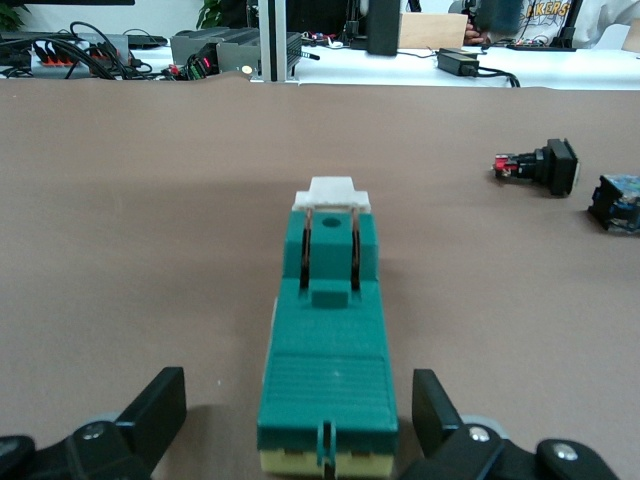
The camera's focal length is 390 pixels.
> Measure point <471, 397> to point <183, 387>, straight line. In inches, please. Number only.
4.5
> is point <471, 397> closer than 2.5 inches to the camera
Answer yes or no.
No
> Compare the depth of point <355, 350> and point <446, 33>; which is closer to the camera?
point <355, 350>
> Can you measure point <172, 81> to point <355, 350>? In inches, please. Number only.
25.8
> What distance is point <183, 387> from the camera at? In inches, please. Number only.
5.9
> Work out whether point <189, 238> or point <172, 81> is the more distant one.
point <172, 81>
> Distance between point <446, 33> and point <517, 53> please
In inches, please. Number only.
9.3
> Camera distance of point <517, 53>? In inches, please. Number only.
47.2
